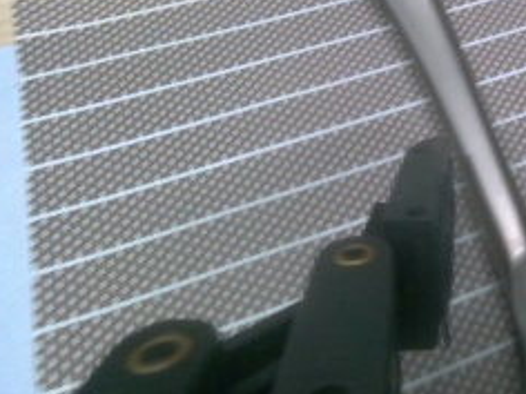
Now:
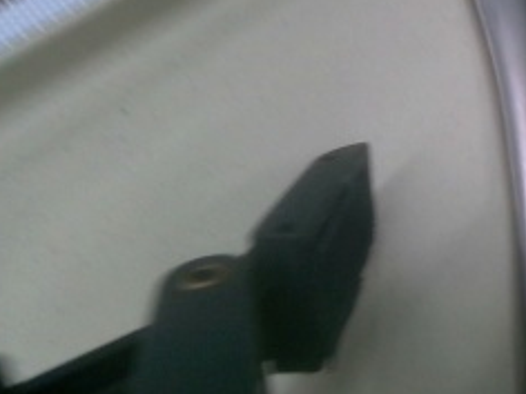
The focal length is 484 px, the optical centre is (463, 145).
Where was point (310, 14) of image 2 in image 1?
out of view
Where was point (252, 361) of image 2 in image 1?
on the gripper
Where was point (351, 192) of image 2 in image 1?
on the gripper
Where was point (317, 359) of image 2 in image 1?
on the gripper
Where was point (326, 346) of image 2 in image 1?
on the gripper
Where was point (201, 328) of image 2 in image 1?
on the gripper
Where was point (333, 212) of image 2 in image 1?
on the gripper
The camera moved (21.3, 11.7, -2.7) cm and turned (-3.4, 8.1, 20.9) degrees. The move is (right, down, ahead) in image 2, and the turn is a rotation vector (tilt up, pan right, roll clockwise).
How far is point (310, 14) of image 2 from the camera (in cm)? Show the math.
Match in image 1: out of view, so can't triangulate
Estimated depth ≈ 12.8 cm
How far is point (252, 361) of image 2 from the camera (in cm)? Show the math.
Match in image 1: it moves with the camera, so can't triangulate
Estimated depth ≈ 4.9 cm
